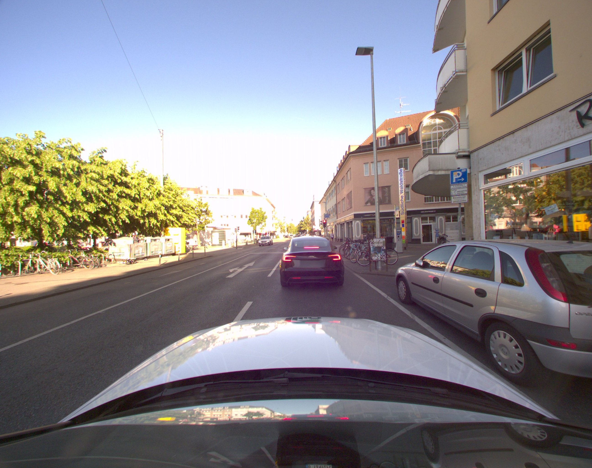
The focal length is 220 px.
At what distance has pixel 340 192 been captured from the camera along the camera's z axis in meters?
35.7

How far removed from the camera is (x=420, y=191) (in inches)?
498

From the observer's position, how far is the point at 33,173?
32.3ft

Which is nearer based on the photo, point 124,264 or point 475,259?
point 475,259

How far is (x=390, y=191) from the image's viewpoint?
2585 centimetres

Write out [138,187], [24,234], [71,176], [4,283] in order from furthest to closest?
[138,187], [71,176], [24,234], [4,283]

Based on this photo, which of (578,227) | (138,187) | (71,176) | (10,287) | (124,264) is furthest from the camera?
(138,187)

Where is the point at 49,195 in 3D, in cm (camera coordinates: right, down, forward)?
(-1240, -183, 1096)

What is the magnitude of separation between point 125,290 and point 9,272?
8027 mm

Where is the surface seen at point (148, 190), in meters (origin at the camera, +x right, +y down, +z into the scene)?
(-11.38, -3.18, 16.67)

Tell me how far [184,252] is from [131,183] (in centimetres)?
716

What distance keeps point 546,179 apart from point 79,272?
23323mm

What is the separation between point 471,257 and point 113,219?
17.7m

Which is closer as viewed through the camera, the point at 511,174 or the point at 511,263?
the point at 511,263

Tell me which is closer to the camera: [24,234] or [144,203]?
[24,234]

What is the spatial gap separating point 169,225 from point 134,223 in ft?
12.5

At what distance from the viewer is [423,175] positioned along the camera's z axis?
900 centimetres

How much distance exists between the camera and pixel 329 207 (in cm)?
5024

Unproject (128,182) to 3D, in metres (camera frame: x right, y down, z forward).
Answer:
(-11.70, -3.37, 15.11)

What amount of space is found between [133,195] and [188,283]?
11.4m

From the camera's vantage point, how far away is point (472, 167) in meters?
8.45

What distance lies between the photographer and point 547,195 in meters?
11.0

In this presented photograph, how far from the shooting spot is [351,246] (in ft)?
41.1
